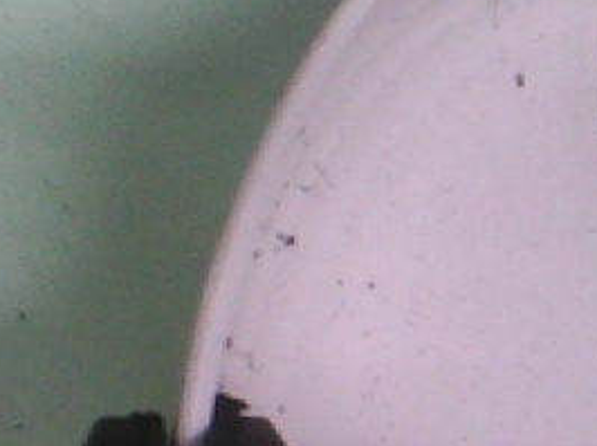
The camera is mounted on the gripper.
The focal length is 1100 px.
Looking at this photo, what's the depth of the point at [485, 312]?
172 mm
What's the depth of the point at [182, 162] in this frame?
198 mm
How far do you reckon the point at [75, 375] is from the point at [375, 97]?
67 mm
